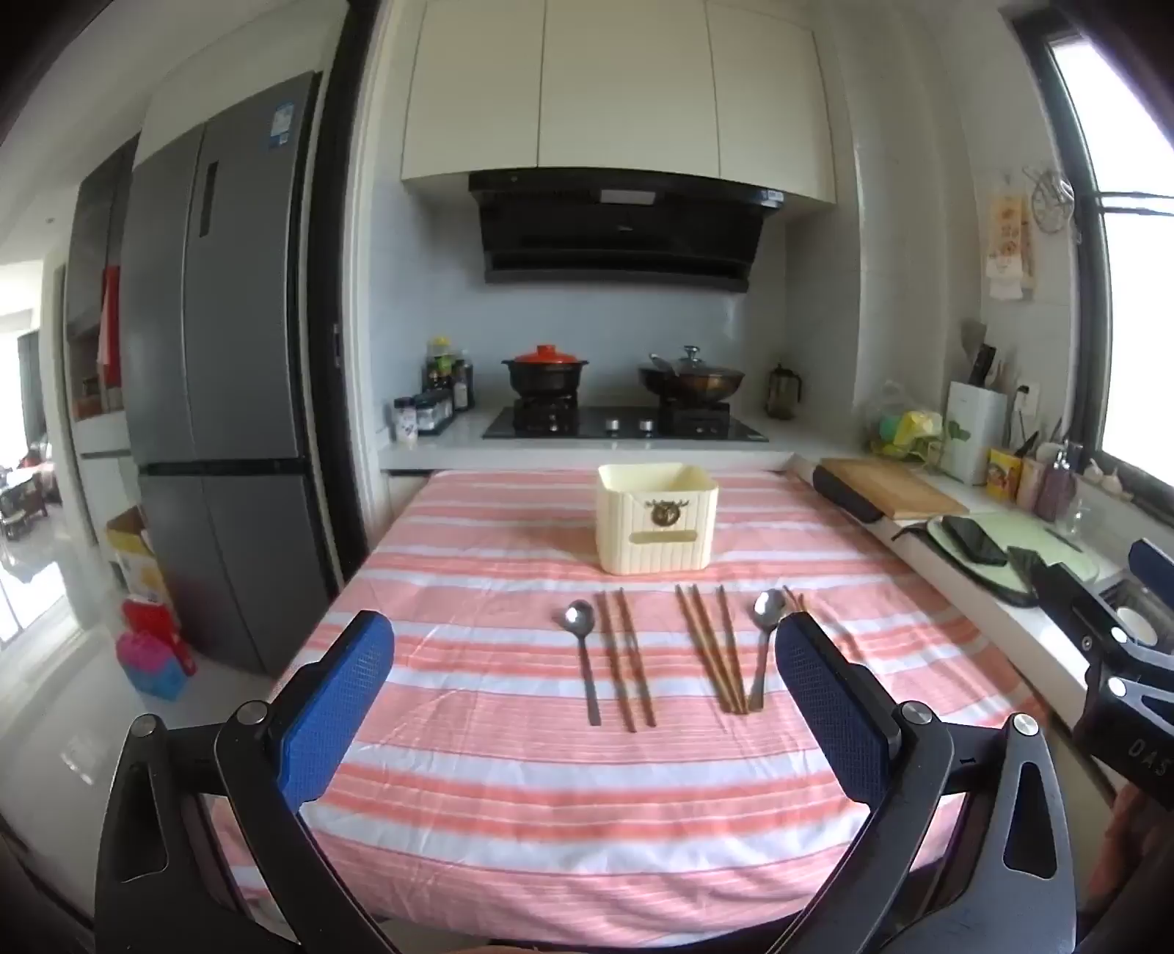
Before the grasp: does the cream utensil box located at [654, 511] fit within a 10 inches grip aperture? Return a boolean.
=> true
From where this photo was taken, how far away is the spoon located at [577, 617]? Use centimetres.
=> 53.5 centimetres
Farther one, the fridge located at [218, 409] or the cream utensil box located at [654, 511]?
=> the fridge
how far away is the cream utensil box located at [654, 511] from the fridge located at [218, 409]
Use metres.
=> 1.148 metres
